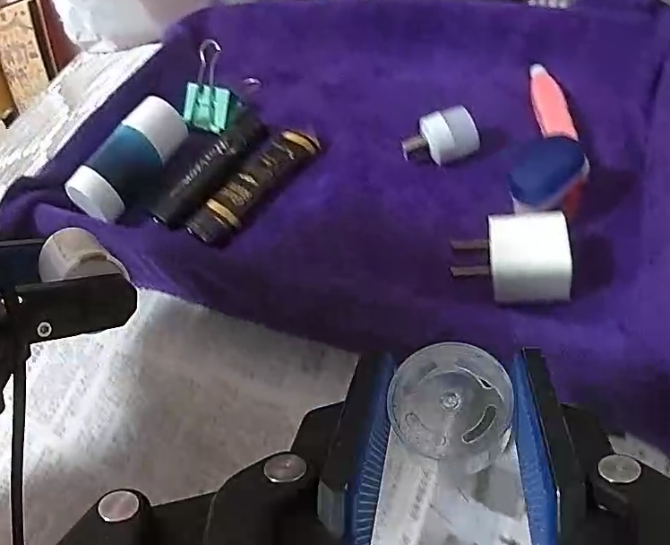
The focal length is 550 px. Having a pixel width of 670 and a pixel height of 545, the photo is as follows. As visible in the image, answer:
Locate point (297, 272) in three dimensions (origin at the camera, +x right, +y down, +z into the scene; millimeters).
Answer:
(-13, 0, 197)

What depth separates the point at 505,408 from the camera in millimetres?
116

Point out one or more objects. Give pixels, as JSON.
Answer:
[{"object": "clear cap", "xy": [450, 408]}]

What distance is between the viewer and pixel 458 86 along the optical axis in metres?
0.290

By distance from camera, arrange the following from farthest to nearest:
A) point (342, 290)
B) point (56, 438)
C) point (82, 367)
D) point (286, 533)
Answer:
point (82, 367) > point (56, 438) > point (342, 290) > point (286, 533)

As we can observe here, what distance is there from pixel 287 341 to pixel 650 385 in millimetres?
141

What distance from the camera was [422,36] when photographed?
1.009 feet

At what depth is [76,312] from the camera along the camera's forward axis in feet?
0.548

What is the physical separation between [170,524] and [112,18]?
1.523 feet

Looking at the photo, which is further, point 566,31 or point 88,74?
point 88,74

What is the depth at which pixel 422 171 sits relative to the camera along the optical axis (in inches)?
10.13

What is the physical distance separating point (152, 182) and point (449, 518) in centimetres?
23.7

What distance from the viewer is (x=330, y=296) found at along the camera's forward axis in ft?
0.619

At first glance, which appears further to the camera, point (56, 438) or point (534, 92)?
point (534, 92)

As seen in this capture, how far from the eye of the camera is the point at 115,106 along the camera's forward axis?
331mm

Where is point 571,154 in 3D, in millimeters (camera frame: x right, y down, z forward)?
(90, -45, 195)

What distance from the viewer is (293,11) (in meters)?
0.342

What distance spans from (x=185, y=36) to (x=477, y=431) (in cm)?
35.2
